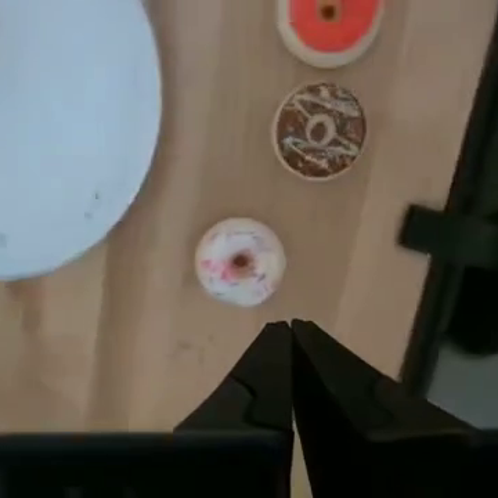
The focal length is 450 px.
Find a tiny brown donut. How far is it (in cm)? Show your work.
Location: (320, 132)
Opposite edges: (304, 175), (335, 85)
Span in the image = sqrt((335 - 304)**2 + (175 - 85)**2) = 95 px
Physical span ~ 4.9 cm
Distance = focal length * physical span / span in the image = 450 * 4.9 / 95 = 23.2 cm
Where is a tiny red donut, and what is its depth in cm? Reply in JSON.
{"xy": [331, 22], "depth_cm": 21.4}
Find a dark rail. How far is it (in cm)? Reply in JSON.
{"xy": [469, 194], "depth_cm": 24.8}
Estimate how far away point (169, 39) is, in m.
0.237
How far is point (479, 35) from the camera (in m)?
0.230
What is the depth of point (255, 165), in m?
0.251
